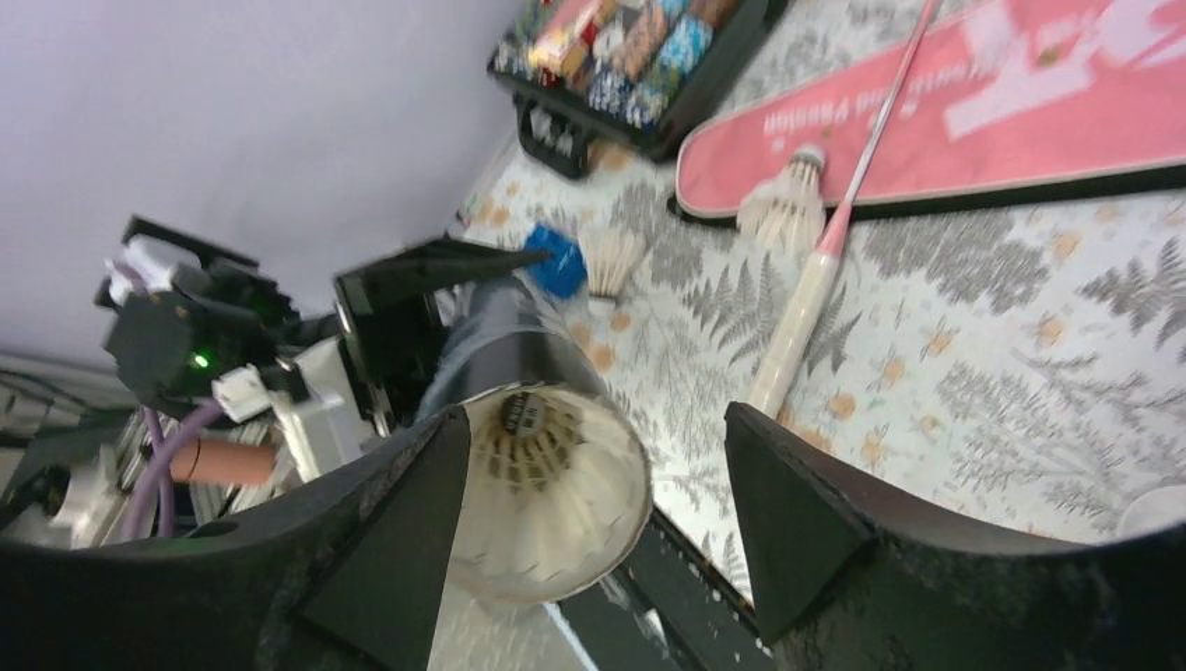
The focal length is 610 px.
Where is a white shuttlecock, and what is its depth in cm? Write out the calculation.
Position in the image: (779, 213)
Opposite edges: (770, 179), (821, 230)
Size in the image = √((821 - 770)² + (230 - 179)²) = 72 px
Real size ≈ 5.5 cm
Distance from the camera = focal length · real size / size in the image = 610 · 5.5 / 72 = 46.6 cm
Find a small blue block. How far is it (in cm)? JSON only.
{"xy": [561, 285], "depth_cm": 60.7}
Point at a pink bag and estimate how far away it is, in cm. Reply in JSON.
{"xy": [1039, 112], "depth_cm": 39.8}
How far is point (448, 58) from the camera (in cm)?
74.5
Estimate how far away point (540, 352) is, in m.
0.191
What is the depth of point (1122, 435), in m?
0.343
